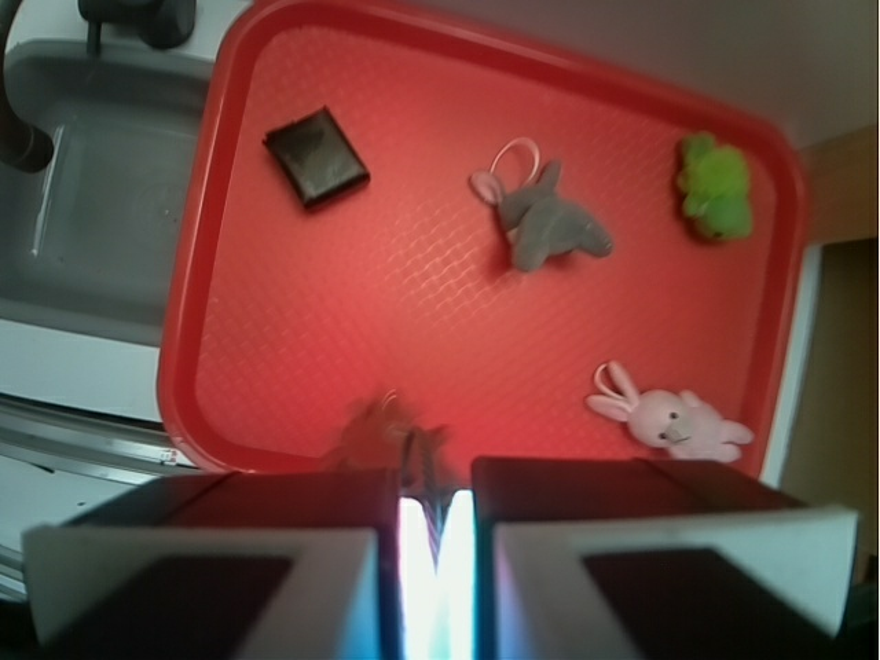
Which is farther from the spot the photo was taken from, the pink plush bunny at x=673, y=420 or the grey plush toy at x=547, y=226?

The pink plush bunny

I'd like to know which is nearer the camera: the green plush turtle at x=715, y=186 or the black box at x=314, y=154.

The black box

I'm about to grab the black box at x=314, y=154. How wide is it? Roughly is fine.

4 cm

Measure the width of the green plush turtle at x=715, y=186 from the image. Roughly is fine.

5 cm

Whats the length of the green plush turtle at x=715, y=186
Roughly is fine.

7 cm

